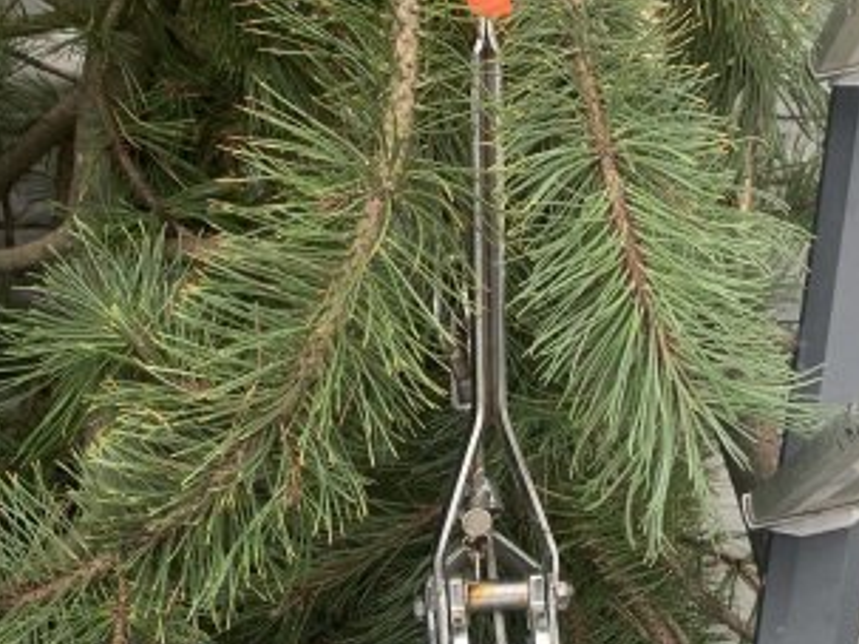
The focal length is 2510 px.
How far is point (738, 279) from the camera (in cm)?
115.5
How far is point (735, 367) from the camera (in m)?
1.14
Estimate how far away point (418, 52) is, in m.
1.14
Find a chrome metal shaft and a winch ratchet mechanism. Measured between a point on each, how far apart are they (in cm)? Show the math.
Chrome metal shaft: pixel (489, 228), depth ≈ 115.7 cm
Winch ratchet mechanism: pixel (506, 554), depth ≈ 129.1 cm
Offset in the image plane ≈ 14.9 cm
Depth offset = 129.1 − 115.7 = 13.4 cm
Distance = √(offset in the image plane² + depth offset²) = √(14.9² + 13.4²) = 20.0 cm
